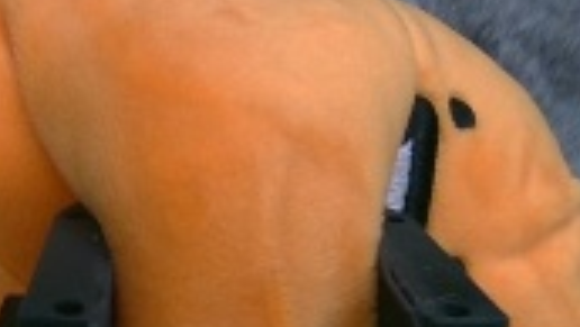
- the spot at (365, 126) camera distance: 9 centimetres.
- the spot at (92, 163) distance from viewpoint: 9 centimetres.
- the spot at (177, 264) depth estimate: 8 centimetres.
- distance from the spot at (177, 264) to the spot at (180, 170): 1 centimetre.
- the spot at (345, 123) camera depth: 9 centimetres.
